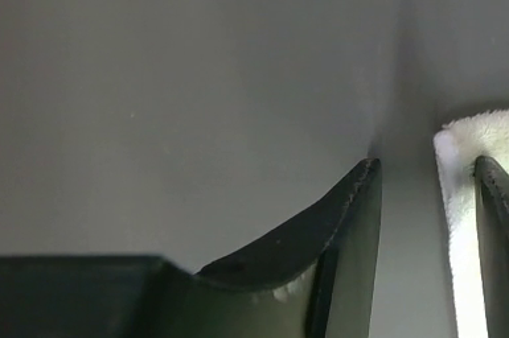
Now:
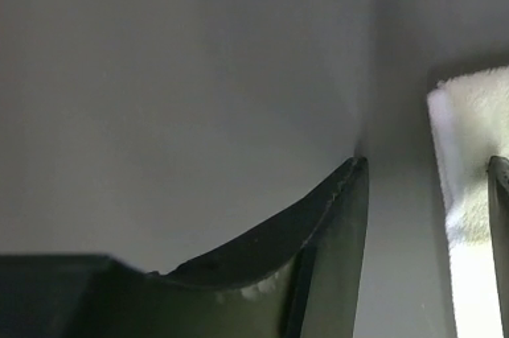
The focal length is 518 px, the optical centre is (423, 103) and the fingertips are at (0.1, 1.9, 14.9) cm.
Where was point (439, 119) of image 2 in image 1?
[444, 156]
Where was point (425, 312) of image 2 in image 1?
out of view
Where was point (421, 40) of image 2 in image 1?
[427, 81]
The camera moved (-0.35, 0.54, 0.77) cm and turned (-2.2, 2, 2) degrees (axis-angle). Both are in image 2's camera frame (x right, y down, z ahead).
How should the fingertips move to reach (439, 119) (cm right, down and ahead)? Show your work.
In image 1: (444, 156)
Lens distortion: small, but the point shifts too little to triangulate reliably
Estimated depth ≈ 14.6 cm
Right of the camera = (x - centre x) × depth / focal length = (439 - 423) × 14.6 / 518 = 0.5 cm
Down from the camera = (y - centre y) × depth / focal length = (119 - 103) × 14.6 / 518 = 0.5 cm
Offset = (right, down, depth) - fingertips = (0.5, 0.5, 14.6) - (0.1, 1.9, 14.9) = (0.4, -1.4, -0.3) cm
Between the fingers? maybe
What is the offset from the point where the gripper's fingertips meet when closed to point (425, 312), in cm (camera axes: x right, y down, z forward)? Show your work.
In image 1: out of view, so can't triangulate
Estimated depth ≈ 17.5 cm
Right of the camera = (x - centre x) × depth / focal length = (425 - 423) × 17.5 / 518 = 0.1 cm
Down from the camera = (y - centre y) × depth / focal length = (312 - 103) × 17.5 / 518 = 7.1 cm
Offset = (right, down, depth) - fingertips = (0.1, 7.1, 17.5) - (0.1, 1.9, 14.9) = (0.0, 5.2, 2.6) cm
Between the fingers? no
